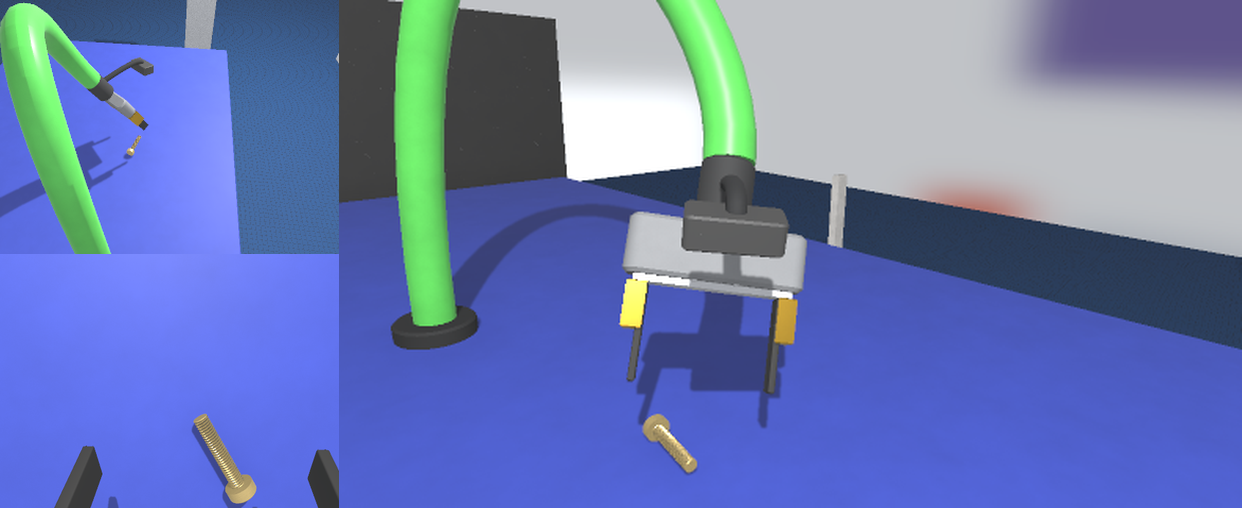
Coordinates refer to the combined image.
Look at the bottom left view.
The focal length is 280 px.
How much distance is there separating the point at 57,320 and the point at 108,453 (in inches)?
4.24

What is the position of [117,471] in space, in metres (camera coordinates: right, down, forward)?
(-0.040, 0.071, 0.222)

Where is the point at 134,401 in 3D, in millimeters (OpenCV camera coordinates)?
(-27, 16, 216)

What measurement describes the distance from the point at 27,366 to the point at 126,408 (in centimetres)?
7.8

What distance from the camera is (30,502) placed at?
8.73 inches

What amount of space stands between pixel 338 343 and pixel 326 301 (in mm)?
36

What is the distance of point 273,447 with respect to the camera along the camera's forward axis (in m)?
0.224

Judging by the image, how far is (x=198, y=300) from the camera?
0.690 ft

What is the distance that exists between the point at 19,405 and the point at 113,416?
0.069m

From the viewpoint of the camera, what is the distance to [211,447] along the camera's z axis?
0.678 feet

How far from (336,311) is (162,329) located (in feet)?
0.456

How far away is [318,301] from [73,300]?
0.187 m

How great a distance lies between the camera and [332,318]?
21.5cm

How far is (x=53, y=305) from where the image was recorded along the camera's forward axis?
208 millimetres

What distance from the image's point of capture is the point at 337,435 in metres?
0.224

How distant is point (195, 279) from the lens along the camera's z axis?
20.9cm

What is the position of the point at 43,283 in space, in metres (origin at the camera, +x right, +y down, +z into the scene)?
(-0.090, -0.070, 0.206)

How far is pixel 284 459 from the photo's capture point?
0.738 feet
